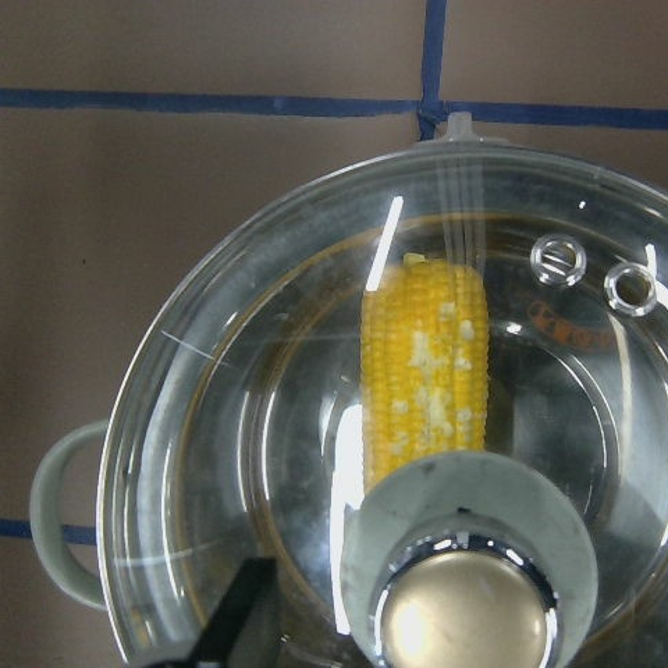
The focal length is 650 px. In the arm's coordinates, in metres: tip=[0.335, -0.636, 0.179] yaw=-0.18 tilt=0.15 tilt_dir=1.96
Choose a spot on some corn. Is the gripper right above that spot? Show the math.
Corn: at (425, 319)
Spot straight below the gripper: (470, 567)
Gap right in the image ~ -0.017 m
Gap up in the image ~ 0.065 m
Image right, in the arm's axes = (cos(yaw), sin(yaw)) = (cos(-0.18), sin(-0.18)) = (0.984, -0.179)
Image up, in the arm's axes = (-sin(yaw), cos(yaw)) = (0.179, 0.984)
Move = gap right * image right + gap up * image up = -0.017 * (0.984, -0.179) + 0.065 * (0.179, 0.984) = (-0.005, 0.067) m
New position = tip + move = (0.335, -0.636) + (-0.005, 0.067) = (0.330, -0.569) m
Length of the move = sqrt((-0.005)**2 + 0.067**2) = 0.067 m
Lined up (within 0.02 m)? 0.067 >= 0.02, so no
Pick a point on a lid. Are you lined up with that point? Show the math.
Lid: at (526, 306)
Spot straight below the gripper: (470, 567)
Gap right in the image ~ 0.024 m
Gap up in the image ~ 0.070 m
Image right, in the arm's axes = (cos(yaw), sin(yaw)) = (cos(-0.18), sin(-0.18)) = (0.984, -0.179)
Image up, in the arm's axes = (-sin(yaw), cos(yaw)) = (0.179, 0.984)
Move = gap right * image right + gap up * image up = 0.024 * (0.984, -0.179) + 0.070 * (0.179, 0.984) = (0.036, 0.065) m
New position = tip + move = (0.335, -0.636) + (0.036, 0.065) = (0.371, -0.571) m
Length of the move = sqrt(0.036**2 + 0.065**2) = 0.074 m
Lined up (within 0.02 m)? 0.074 >= 0.02, so no
